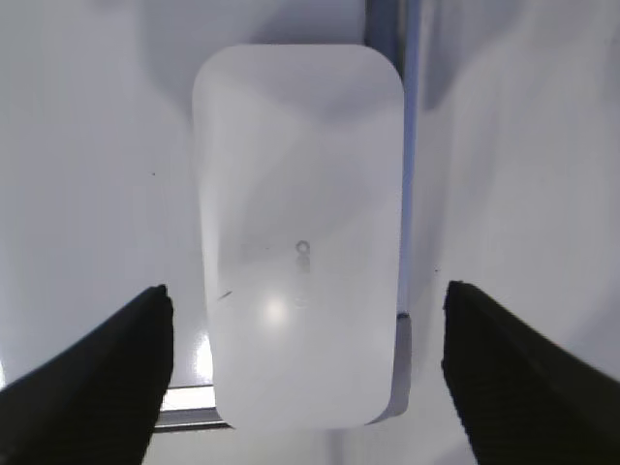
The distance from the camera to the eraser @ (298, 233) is 5.6 inches.
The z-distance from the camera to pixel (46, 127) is 6.3 inches.
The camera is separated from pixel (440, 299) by 8.0 inches.
